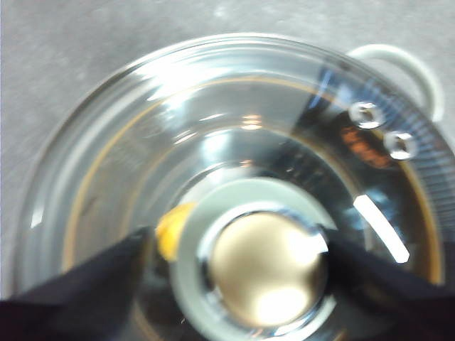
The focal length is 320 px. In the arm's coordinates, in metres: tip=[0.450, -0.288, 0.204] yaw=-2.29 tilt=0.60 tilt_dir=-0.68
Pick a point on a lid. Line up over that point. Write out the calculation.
Lid: at (169, 124)
Where the gripper would land: (235, 248)
Error right in the image ≈ -0.042 m
Error up in the image ≈ 0.074 m
Image right, in the arm's axes = (cos(yaw), sin(yaw)) = (cos(-2.29), sin(-2.29)) = (-0.659, -0.752)
Image up, in the arm's axes = (-sin(yaw), cos(yaw)) = (0.752, -0.659)
Move = error right × image right + error up × image up = -0.042 × (-0.659, -0.752) + 0.074 × (0.752, -0.659) = (0.083, -0.017) m
New position = tip + move = (0.450, -0.288) + (0.083, -0.017) = (0.533, -0.305) m
Length of the move = √(0.083² + (-0.017)²) = 0.085 m
Lined up before the move (within 0.02 m)? 0.085 ≥ 0.02, so no
